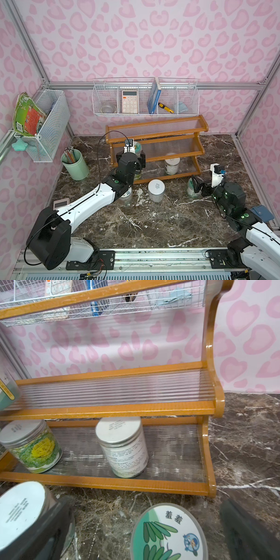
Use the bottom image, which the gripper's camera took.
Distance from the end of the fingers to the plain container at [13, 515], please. 227 mm
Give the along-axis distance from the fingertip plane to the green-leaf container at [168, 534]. 45 mm
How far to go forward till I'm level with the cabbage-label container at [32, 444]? 203 mm
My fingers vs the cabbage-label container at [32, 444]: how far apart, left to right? 230 mm left
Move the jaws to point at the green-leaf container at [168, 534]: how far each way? 28 mm right, then 103 mm down
